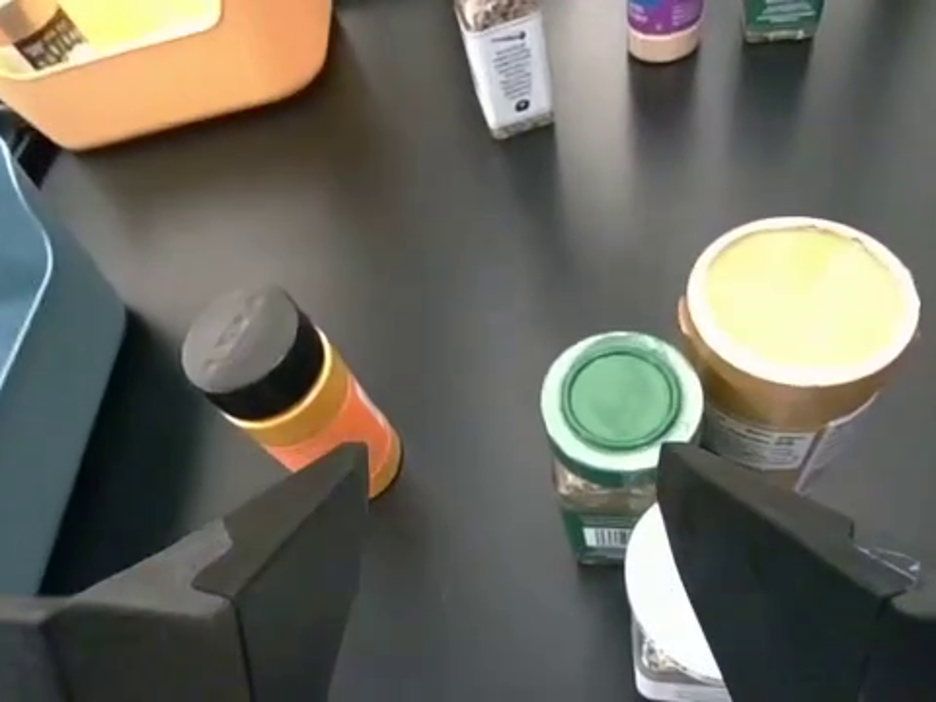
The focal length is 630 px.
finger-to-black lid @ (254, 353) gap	129 mm
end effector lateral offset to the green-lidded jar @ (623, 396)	35 mm to the right
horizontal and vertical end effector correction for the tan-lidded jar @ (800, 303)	85 mm to the right, 10 mm up
